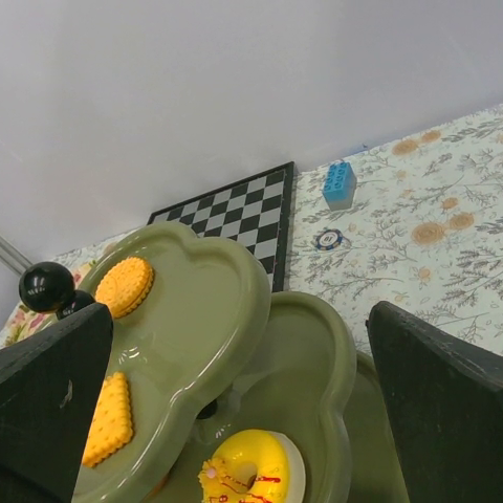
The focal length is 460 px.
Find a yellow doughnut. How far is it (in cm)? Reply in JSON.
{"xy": [255, 468], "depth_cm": 28.3}
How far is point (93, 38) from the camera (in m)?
0.689
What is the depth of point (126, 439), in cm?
23.3
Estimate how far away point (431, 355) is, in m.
0.101
